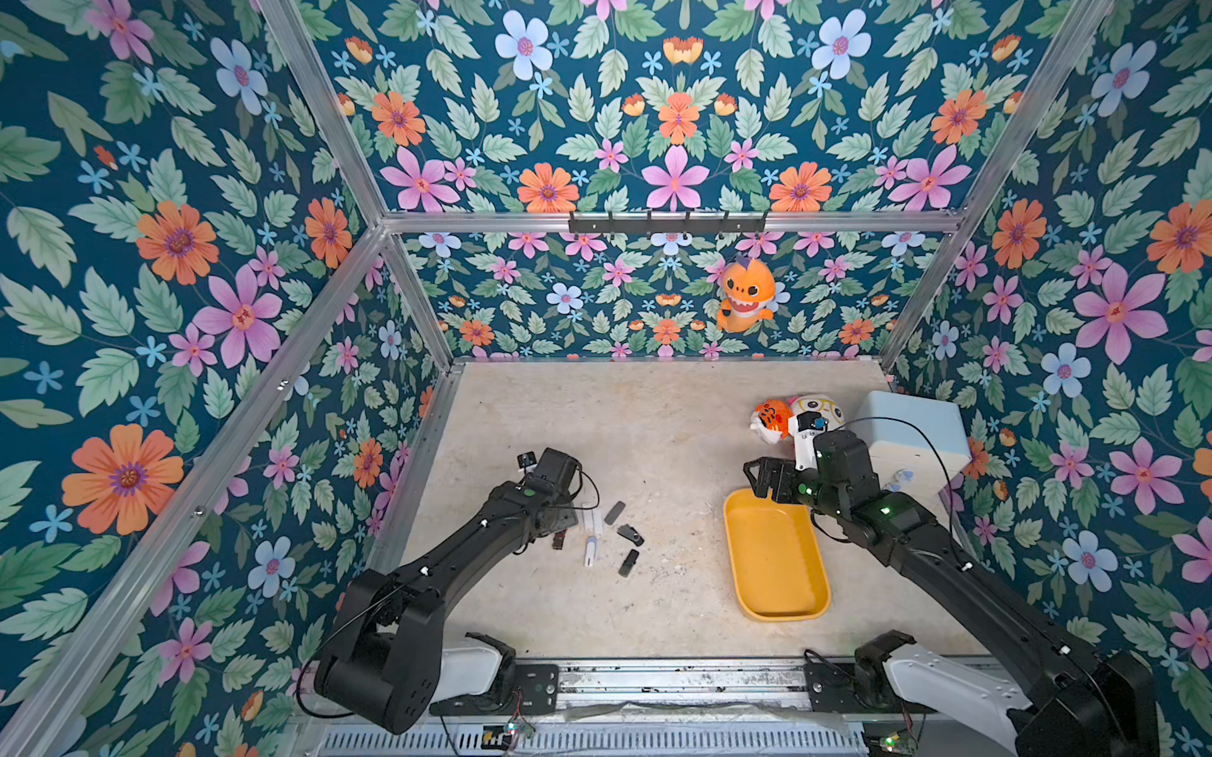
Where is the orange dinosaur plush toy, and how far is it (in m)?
(748, 289), 0.981 m
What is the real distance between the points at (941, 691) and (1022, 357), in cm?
60.9
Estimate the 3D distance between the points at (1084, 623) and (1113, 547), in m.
0.139
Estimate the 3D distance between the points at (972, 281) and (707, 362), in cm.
59.8
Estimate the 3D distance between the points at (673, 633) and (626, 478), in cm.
32.0
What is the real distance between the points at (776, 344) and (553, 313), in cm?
58.9
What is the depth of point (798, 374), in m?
1.208
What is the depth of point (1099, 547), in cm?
70.4
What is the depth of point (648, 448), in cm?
105.3
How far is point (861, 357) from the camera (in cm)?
123.5
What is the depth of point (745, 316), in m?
1.052
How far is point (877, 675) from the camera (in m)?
0.657
